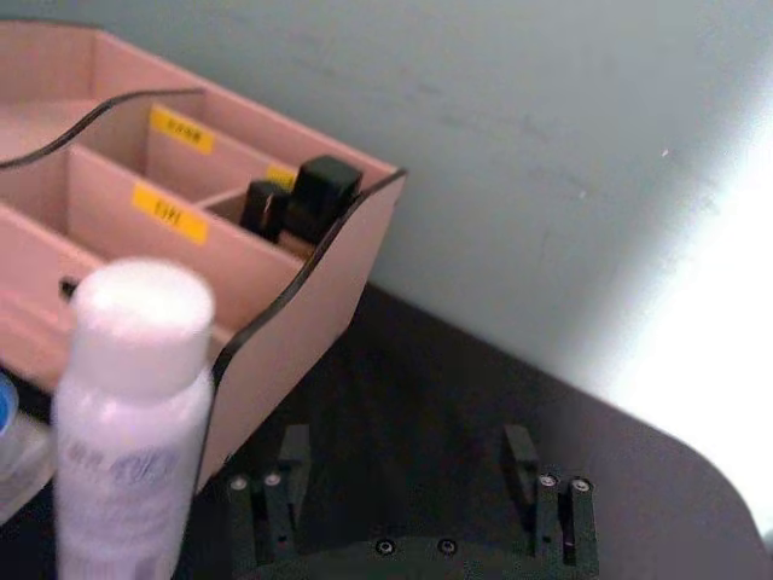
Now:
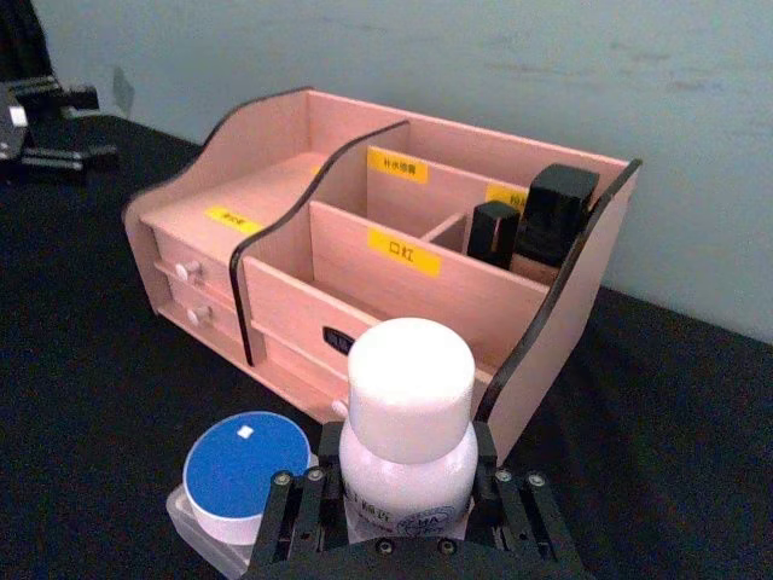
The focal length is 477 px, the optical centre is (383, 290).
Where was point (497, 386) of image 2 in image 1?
[234, 345]
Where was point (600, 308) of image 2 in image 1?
[369, 303]
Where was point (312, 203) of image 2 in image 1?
[73, 148]
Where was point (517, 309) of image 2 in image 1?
[275, 283]
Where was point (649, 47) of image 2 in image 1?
[429, 80]
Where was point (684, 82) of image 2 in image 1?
[453, 117]
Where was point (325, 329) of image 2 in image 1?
[63, 282]
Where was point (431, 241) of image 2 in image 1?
[204, 208]
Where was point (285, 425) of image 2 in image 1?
out of view
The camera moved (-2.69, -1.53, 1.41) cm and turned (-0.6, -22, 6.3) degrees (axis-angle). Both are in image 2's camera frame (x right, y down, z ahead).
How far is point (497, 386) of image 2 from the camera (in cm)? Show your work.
Same point in image 1: (234, 345)
Lens distortion: small
With the camera's turn undone = (234, 345) rotated by (0.6, 22, -6.3) degrees = (428, 343)
Parallax in x = 428 - 497 = -69 px
Pixels from centre = 428 - 383 = 45 px
Depth = (focal length * move right - pixels from centre * move ahead) / parallax = (477 * (-2.69) - 45 * 1.41) / (-69) = (-1283.13 - 63.45) / (-69) = -1346.58 / (-69) = 19.5 cm
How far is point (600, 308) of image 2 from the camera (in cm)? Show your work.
Same point in image 1: (369, 303)
Lens distortion: small
With the camera's turn undone = (369, 303) rotated by (0.6, 22, -6.3) degrees = (561, 290)
Parallax in x = 561 - 600 = -39 px
Pixels from centre = 561 - 383 = 178 px
Depth = (focal length * move right - pixels from centre * move ahead) / parallax = (477 * (-2.69) - 178 * 1.41) / (-39) = (-1283.13 - 250.98) / (-39) = -1534.11 / (-39) = 39.3 cm
